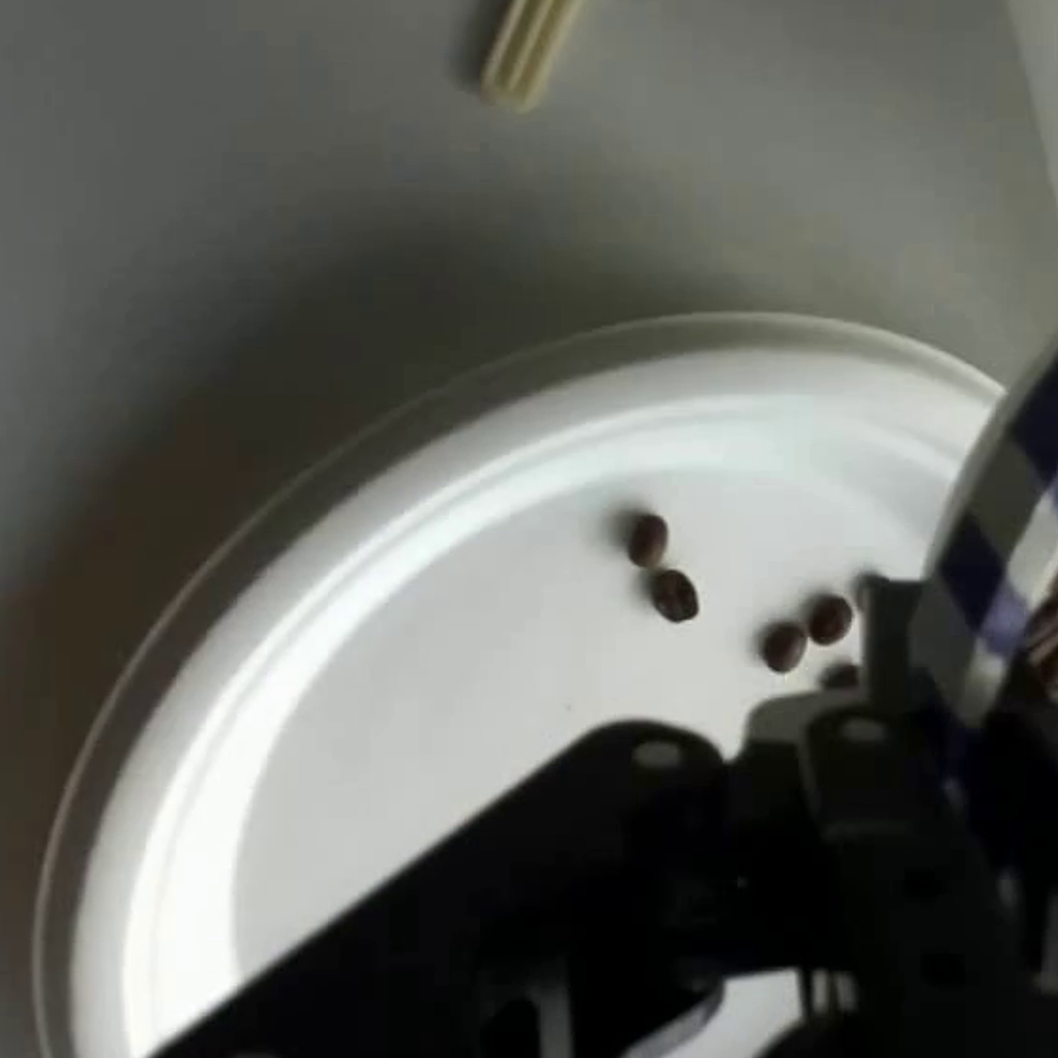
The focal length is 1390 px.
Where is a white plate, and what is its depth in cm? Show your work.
Position in the image: (412, 630)
Endpoints: (38, 941), (910, 342)
Size in pixels = sqrt((910 - 38)**2 + (941 - 342)**2) = 1058 px
Actual size ~ 17.9 cm
Depth = focal length * actual size / size in pixels = 1390 * 17.9 / 1058 = 23.5 cm
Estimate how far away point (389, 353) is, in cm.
22.0
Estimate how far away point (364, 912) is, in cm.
10.1
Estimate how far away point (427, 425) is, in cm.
21.8
